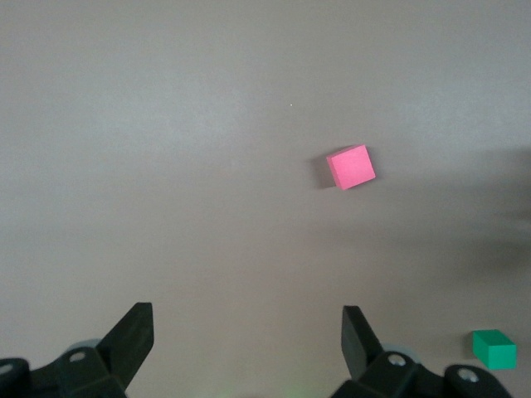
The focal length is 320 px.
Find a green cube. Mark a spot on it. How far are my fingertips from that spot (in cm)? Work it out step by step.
Where the fingertips would meet: pixel (247, 324), depth ≈ 16.4 cm
Green cube: pixel (493, 347), depth ≈ 59.9 cm
Ahead = object depth - fingertip depth = 59.9 - 16.4 = 43.5 cm
Right of the fingertips ≈ 43.3 cm
Down from the fingertips ≈ 21.1 cm
Total distance = √(ahead² + right² + down²) = √(43.5² + 43.3² + 21.1²) = 64.9 cm
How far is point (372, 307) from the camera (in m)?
0.642
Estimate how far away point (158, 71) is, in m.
0.580
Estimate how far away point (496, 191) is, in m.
0.593
